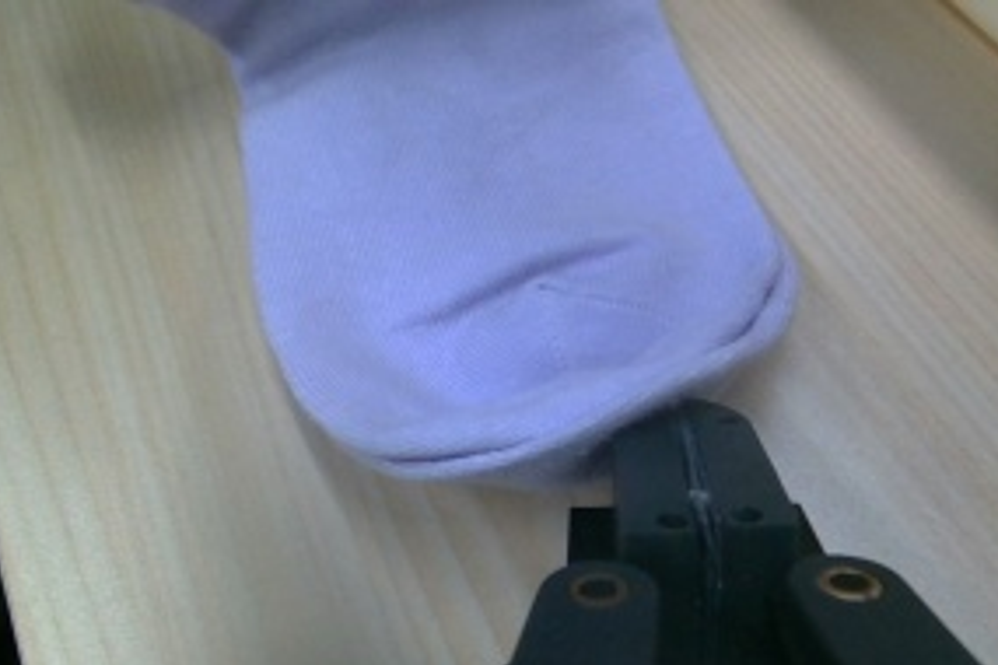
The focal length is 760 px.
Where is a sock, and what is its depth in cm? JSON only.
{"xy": [523, 267], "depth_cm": 11.4}
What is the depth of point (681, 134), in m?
0.130
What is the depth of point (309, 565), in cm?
11.4
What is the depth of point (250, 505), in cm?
11.9
